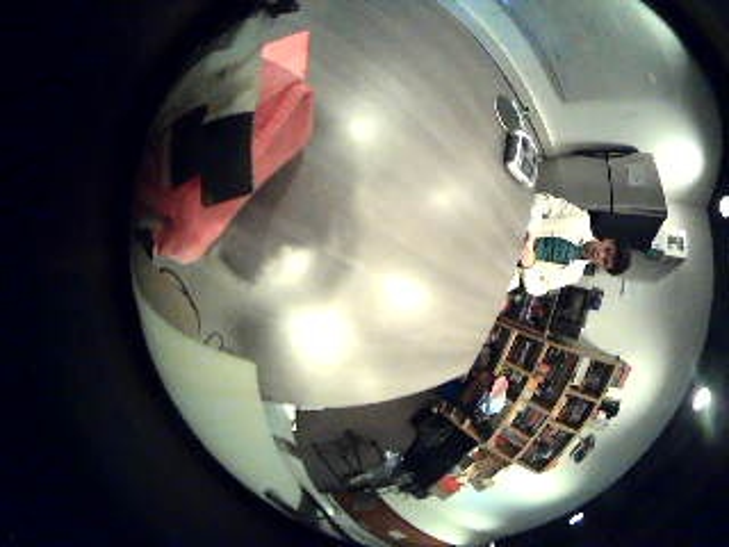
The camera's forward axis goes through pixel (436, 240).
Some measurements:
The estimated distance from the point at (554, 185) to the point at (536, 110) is 0.81 metres.
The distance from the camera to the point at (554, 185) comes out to 1.48 metres.
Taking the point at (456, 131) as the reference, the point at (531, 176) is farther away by 0.19 metres.
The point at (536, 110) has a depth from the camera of 1.31 metres.
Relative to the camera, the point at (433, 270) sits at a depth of 0.35 metres.
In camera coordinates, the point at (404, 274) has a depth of 0.30 metres.
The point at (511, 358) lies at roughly 1.67 metres from the camera.
